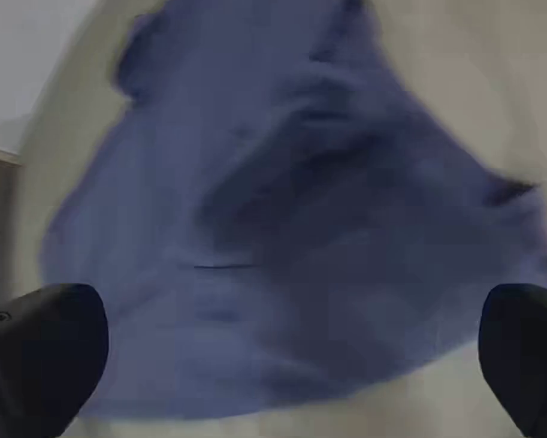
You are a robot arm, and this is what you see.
Please report the distance between the lens and the spot at pixel 298,284. In meters, please. A rough figure will do.
Answer:
Approx. 0.21 m.
Depth estimate for the spot at pixel 307,395, please. In meters, please. A rough figure will do.
Answer:
Approx. 0.20 m.
I wonder if the spot at pixel 507,149 is further away from the camera than the spot at pixel 48,268. (Y/N)
Answer:
N.
